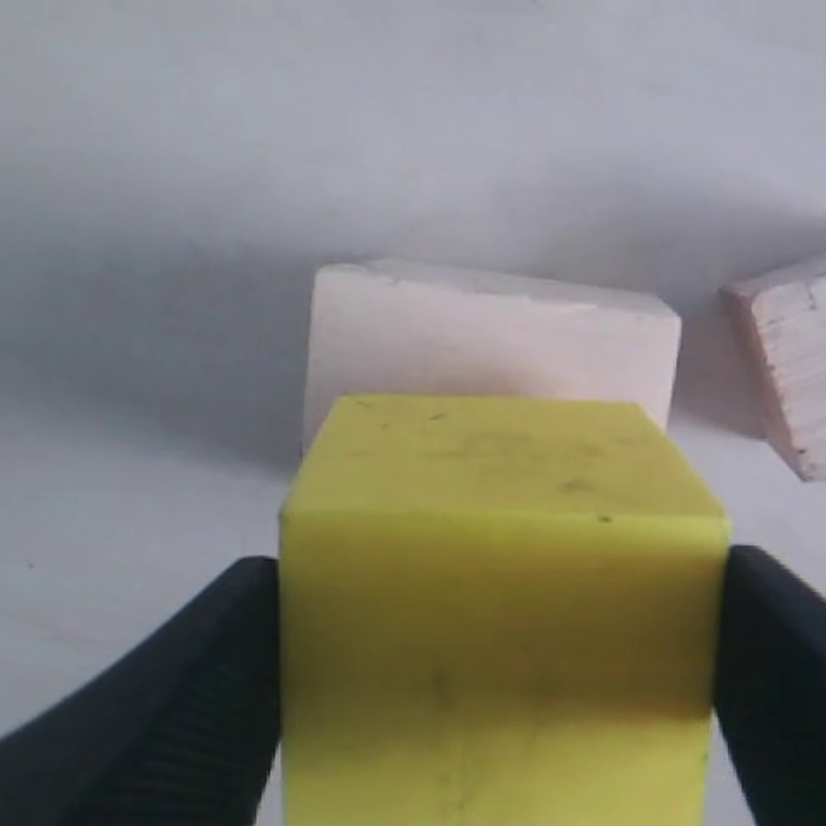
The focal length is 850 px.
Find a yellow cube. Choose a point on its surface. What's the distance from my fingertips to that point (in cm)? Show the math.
Where the fingertips would meet: at (498, 616), depth ~ 12.0 cm
Yellow cube: at (503, 563), depth ~ 10.5 cm
Forward = object depth - fingertip depth = 10.5 - 12.0 = -1.5 cm
Right of the fingertips ~ 0.0 cm
Down from the fingertips ~ -1.1 cm
Straight-line distance = sqrt(forward**2 + right**2 + down**2) = sqrt((-1.5)**2 + 0.0**2 + (-1.1)**2) = 1.9 cm
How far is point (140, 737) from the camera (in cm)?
7.4
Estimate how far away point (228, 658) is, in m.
0.094
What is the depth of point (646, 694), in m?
0.110
